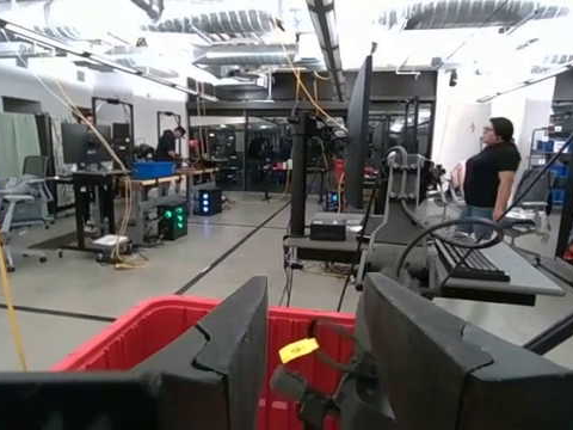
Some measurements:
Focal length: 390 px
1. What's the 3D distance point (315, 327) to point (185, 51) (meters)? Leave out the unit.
5.50
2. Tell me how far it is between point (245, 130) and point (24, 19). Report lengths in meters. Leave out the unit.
3.06
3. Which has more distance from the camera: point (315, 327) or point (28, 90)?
point (28, 90)
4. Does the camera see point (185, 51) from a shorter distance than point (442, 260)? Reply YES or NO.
NO
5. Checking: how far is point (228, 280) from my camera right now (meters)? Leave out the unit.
3.57
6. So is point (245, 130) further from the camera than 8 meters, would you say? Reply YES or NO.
NO
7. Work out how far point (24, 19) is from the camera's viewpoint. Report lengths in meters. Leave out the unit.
4.14
